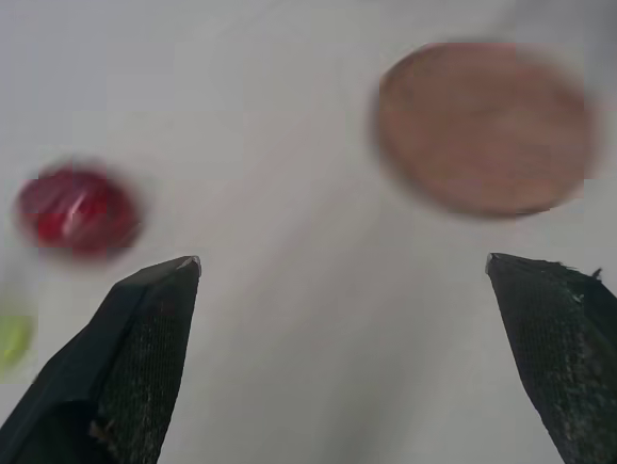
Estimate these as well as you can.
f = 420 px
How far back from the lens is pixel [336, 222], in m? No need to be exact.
0.26 m
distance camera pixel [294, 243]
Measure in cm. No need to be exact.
25 cm
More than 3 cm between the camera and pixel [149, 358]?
yes
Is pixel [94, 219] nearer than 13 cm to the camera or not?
no
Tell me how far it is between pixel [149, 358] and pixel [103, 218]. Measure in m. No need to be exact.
0.18 m
